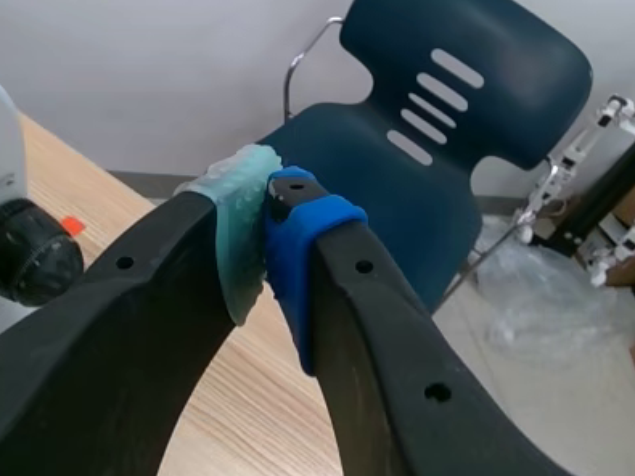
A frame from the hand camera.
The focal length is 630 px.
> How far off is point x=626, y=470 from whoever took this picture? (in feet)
about 5.1 feet
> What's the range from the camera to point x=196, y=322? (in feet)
about 0.3 feet
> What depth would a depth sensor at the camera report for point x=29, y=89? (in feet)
about 4.1 feet
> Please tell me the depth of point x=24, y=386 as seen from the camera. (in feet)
about 0.2 feet
